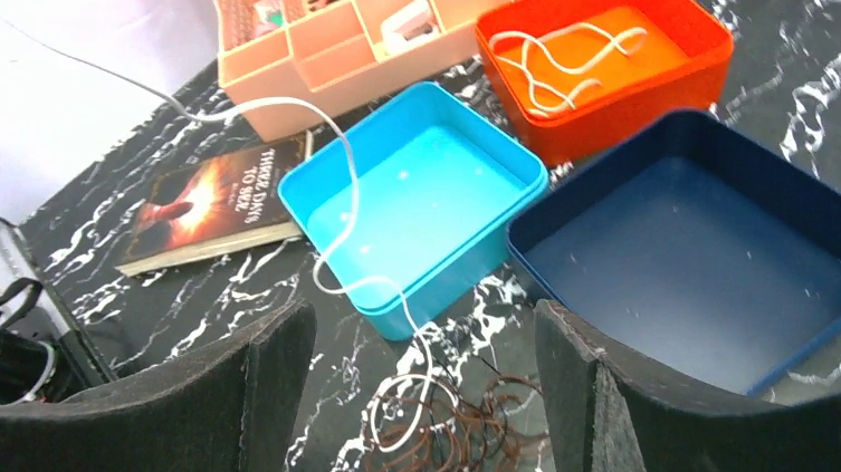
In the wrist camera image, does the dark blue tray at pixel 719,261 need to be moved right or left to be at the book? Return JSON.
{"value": "left"}
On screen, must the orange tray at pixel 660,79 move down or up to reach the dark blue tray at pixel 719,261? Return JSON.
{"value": "down"}
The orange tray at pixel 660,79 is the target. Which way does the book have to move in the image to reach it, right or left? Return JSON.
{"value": "right"}
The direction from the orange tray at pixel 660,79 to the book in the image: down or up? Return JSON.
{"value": "down"}
